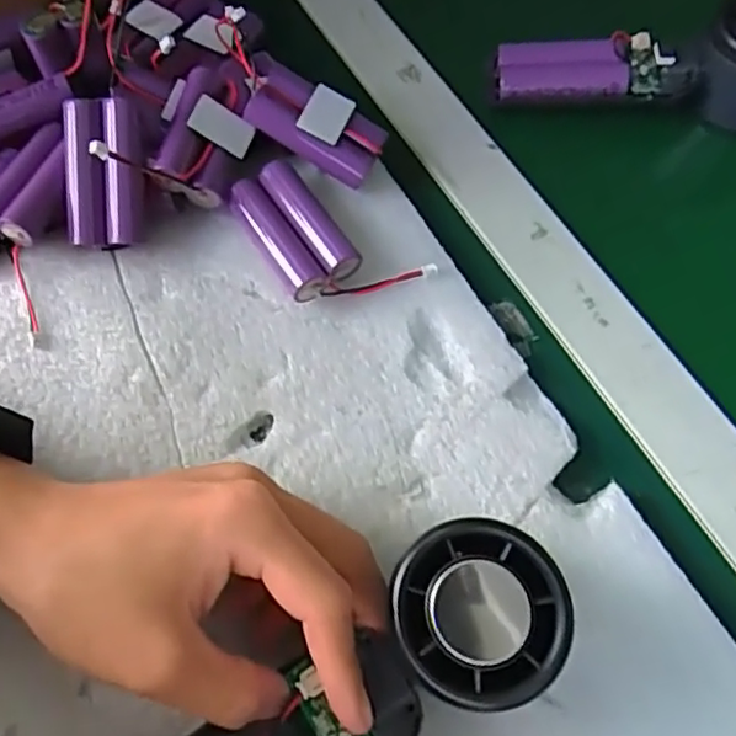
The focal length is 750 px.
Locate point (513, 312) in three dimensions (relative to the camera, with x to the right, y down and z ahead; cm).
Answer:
(6.8, -2.7, 35.6)

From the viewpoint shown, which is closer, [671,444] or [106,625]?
[106,625]

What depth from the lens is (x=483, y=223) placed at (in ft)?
1.27

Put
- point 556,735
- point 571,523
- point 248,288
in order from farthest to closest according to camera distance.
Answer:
point 248,288 → point 571,523 → point 556,735

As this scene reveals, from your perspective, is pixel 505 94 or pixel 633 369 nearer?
pixel 633 369

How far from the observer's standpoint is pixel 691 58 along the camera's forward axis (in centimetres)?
38.9

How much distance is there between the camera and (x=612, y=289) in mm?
360

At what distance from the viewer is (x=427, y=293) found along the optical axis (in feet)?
1.14

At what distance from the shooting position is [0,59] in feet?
1.25

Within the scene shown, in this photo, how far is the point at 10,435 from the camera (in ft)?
0.89

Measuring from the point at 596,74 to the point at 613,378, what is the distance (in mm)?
163

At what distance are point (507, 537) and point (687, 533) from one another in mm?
106

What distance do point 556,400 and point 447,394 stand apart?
0.157 ft

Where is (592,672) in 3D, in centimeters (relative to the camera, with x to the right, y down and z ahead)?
(7.9, 10.8, 28.3)

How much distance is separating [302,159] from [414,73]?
104 mm

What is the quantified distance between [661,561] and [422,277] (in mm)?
151

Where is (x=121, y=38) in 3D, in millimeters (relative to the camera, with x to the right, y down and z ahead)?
(-142, -190, 411)

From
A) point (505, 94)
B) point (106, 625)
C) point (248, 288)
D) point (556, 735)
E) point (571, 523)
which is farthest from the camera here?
point (505, 94)

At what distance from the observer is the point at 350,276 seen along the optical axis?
1.113ft

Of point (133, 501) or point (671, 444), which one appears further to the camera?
point (671, 444)

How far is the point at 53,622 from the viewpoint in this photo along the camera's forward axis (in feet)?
0.74

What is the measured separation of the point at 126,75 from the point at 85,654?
26.9 cm

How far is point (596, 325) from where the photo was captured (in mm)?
356
